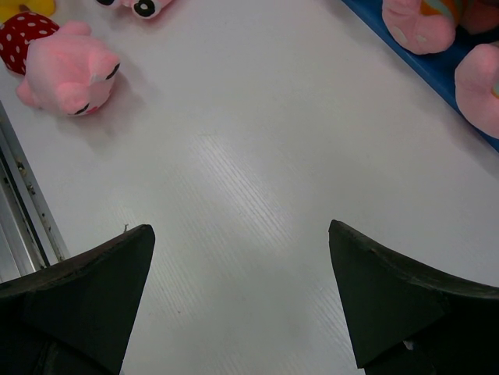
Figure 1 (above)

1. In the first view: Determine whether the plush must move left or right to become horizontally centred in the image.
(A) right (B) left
A
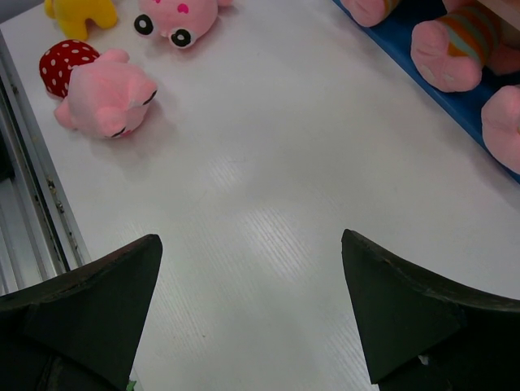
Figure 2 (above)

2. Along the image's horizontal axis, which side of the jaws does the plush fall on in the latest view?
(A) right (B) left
B
